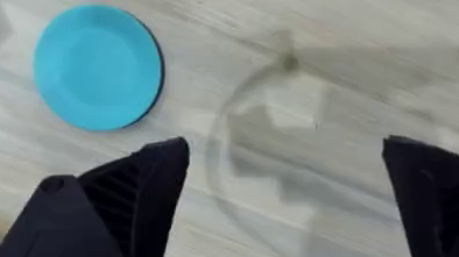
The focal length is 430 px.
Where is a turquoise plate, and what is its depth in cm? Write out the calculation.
Position in the image: (98, 68)
Opposite edges: (34, 68), (162, 68)
Apparent span = 162 - 34 = 128 px
Physical span ≈ 11.8 cm
Distance from the camera = focal length · physical span / apparent span = 430 · 11.8 / 128 = 39.6 cm
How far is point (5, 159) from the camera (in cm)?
40.6
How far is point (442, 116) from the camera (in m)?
0.407
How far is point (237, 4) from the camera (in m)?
0.390
